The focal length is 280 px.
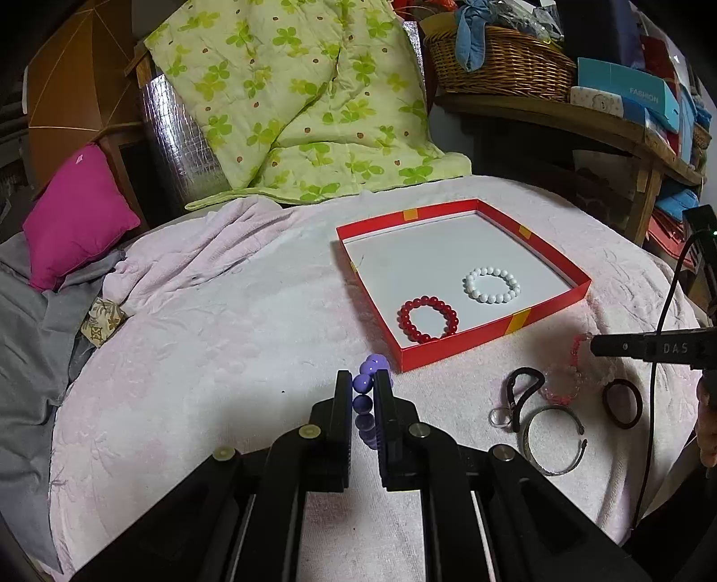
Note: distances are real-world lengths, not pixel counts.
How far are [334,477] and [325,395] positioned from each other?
17.6cm

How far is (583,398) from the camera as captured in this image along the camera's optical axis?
0.576 ft

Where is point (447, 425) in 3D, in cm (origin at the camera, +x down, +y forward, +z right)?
(9.3, 19.5, 7.0)

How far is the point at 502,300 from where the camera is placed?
274mm

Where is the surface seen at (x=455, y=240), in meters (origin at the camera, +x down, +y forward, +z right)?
(-0.099, 0.382, 0.145)

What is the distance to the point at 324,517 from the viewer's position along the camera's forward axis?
15.5 centimetres

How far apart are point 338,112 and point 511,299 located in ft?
2.598

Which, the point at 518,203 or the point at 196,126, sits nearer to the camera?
the point at 518,203

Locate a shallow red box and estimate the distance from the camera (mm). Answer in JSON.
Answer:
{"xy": [494, 335], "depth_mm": 239}

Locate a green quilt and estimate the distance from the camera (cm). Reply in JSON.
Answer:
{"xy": [291, 99], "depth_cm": 63.8}

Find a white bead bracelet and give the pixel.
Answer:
(492, 284)

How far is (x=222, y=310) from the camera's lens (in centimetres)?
35.5

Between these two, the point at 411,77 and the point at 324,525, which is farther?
the point at 411,77

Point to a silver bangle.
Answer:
(554, 441)

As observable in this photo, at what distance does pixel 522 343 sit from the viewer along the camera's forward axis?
9.28 inches

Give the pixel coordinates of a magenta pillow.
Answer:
(75, 219)

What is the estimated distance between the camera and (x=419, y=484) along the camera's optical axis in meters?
0.066

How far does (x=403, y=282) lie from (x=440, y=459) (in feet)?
0.891

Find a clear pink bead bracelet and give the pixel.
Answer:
(567,375)

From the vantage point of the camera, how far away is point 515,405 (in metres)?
0.182

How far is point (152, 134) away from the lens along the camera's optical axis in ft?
2.026

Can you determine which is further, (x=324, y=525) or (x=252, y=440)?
(x=252, y=440)

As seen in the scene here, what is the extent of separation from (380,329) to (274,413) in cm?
13.2
